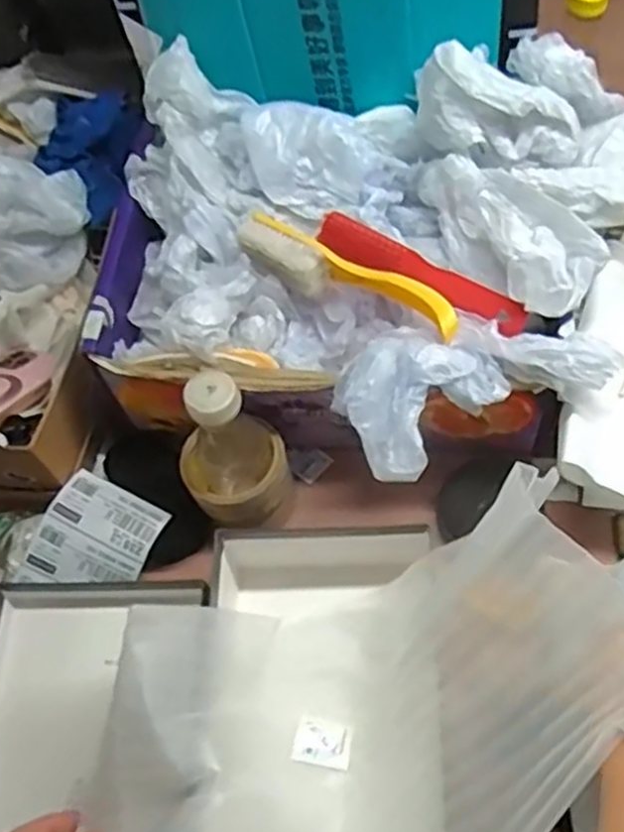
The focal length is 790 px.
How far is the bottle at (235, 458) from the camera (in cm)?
65.0
